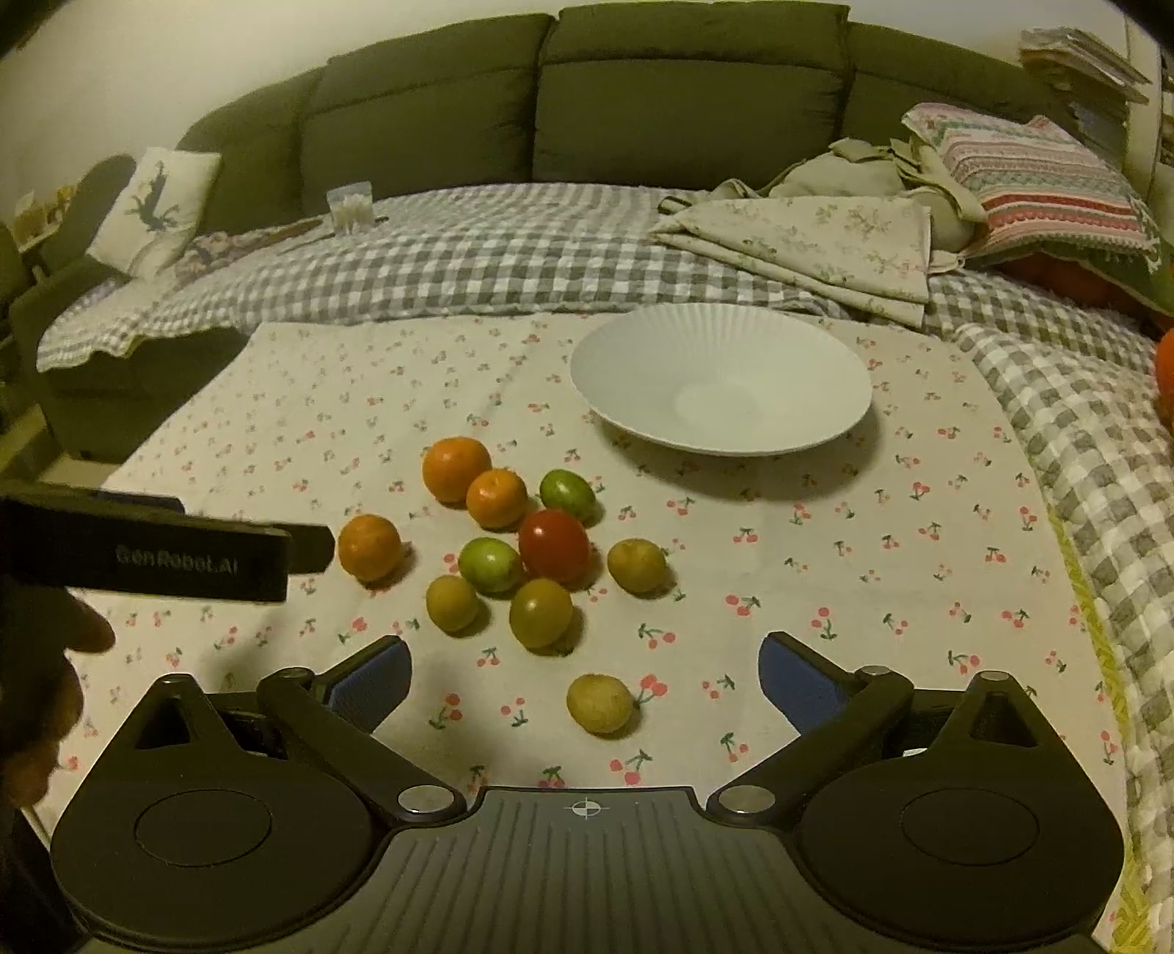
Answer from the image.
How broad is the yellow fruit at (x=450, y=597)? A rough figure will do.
0.03 meters

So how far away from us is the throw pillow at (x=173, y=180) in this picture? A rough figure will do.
0.91 meters

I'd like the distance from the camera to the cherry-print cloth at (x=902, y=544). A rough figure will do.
0.27 meters

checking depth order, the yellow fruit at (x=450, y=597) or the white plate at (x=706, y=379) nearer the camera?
the yellow fruit

